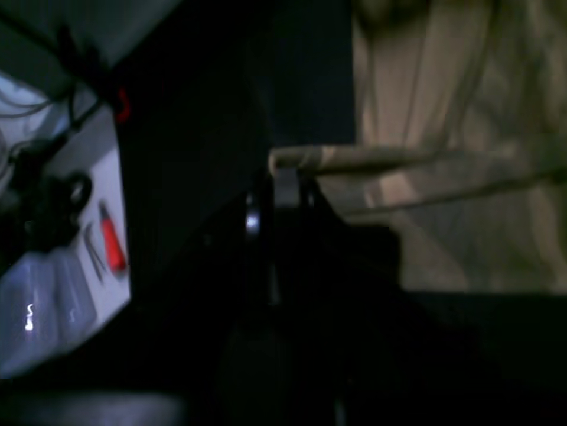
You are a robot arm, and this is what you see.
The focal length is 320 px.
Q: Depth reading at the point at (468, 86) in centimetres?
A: 23.6
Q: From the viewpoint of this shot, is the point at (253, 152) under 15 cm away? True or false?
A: False.
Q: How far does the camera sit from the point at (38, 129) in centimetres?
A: 60.2
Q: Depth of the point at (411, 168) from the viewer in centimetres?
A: 23.1
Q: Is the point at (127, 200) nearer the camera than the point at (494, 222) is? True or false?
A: False.
